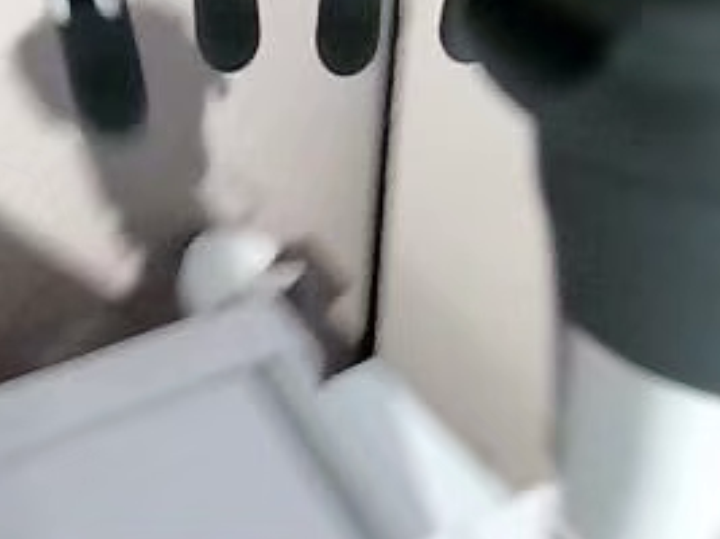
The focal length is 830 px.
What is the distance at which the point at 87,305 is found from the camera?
2.098 ft

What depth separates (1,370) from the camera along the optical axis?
61.9 centimetres

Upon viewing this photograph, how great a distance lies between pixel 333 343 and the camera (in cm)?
79.1

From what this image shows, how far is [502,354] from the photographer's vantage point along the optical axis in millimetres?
680

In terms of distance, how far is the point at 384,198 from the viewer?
2.533 feet

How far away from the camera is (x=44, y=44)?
21.96 inches

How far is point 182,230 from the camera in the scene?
0.66 meters

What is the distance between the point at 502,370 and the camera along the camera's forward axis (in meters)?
0.68

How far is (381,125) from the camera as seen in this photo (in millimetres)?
732
